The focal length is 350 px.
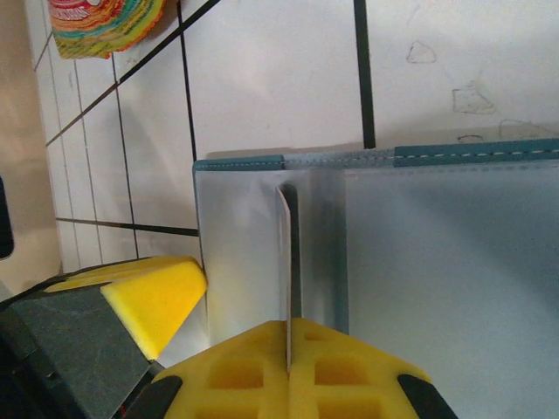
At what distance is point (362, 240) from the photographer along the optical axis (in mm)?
97

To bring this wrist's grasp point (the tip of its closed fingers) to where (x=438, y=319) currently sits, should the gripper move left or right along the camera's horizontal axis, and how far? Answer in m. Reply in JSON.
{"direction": "right", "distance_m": 0.037}

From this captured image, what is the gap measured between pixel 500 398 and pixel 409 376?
3.1 cm

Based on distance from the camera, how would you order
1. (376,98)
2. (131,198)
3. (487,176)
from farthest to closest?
1. (131,198)
2. (376,98)
3. (487,176)

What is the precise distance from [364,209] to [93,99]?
27.1 centimetres

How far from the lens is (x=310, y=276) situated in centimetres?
11.3

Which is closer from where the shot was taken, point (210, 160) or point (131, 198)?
point (210, 160)

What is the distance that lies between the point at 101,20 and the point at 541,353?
0.193 m

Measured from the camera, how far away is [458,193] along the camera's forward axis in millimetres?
77

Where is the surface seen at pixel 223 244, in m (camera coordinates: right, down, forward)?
(-0.024, 0.013, 0.146)

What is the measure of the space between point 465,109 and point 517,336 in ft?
0.166

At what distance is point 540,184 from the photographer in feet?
0.218

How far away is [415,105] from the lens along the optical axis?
86 millimetres

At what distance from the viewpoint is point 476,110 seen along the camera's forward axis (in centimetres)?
7.6

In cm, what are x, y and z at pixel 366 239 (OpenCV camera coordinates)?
(2.4, 0.7, 9.6)

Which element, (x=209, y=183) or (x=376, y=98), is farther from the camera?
(x=209, y=183)

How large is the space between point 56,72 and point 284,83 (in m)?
0.364

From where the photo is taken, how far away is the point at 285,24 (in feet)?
0.377

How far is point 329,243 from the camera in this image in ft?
0.347

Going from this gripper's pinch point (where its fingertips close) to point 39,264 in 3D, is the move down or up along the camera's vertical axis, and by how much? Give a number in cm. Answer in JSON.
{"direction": "down", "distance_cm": 4.5}

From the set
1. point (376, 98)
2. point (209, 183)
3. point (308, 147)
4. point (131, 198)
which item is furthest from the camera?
point (131, 198)

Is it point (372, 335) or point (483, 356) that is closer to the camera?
point (483, 356)

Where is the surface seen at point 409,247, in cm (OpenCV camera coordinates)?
(3.3, 0.9, 8.7)

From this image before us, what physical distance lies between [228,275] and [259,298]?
2.2 centimetres

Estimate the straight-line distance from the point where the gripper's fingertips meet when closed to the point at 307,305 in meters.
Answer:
0.024

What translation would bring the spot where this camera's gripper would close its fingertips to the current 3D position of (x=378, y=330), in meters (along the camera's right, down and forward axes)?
(0.026, -0.001, 0.004)

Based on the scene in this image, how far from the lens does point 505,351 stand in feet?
0.244
